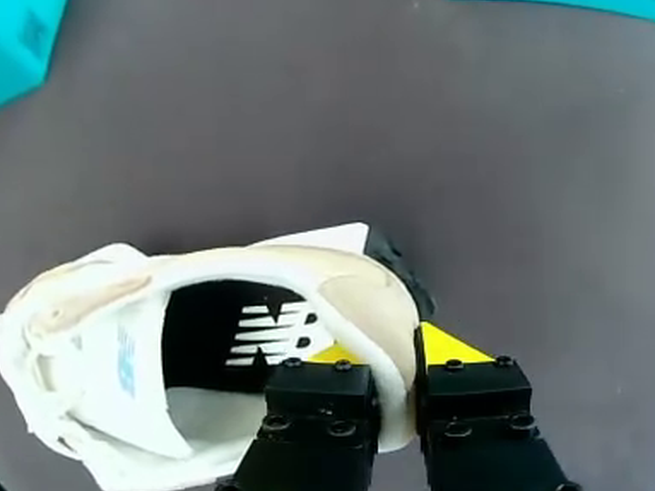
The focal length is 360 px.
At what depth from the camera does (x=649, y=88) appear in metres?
0.251

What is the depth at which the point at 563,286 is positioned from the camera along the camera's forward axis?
0.244 meters

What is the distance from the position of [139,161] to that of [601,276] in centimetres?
39.3

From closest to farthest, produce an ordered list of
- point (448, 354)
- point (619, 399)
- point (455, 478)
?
1. point (455, 478)
2. point (448, 354)
3. point (619, 399)

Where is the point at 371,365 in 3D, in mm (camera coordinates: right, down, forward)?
(11, 34, 96)

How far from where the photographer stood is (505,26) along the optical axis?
25.4cm

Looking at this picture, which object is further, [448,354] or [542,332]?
[542,332]

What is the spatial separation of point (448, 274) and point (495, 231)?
0.049 meters

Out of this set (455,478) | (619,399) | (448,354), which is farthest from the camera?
(619,399)

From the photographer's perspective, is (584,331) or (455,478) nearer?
(455,478)

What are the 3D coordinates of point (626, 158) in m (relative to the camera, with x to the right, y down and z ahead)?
(0.282, -0.075, 0.248)

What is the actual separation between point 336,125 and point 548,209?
18.0cm

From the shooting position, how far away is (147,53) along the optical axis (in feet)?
0.837

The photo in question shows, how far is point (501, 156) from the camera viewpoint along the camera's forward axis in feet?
0.817

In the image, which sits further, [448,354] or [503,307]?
[503,307]

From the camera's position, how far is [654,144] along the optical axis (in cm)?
24.9

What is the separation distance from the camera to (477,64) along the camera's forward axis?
0.829 ft

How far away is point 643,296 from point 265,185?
0.352 m

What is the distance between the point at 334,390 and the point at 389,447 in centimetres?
3.6

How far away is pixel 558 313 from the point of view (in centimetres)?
24.3

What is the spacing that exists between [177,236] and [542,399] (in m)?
0.312

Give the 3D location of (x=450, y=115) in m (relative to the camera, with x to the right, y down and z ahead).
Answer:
(0.093, -0.099, 0.251)

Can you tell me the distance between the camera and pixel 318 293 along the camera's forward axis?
0.340 ft
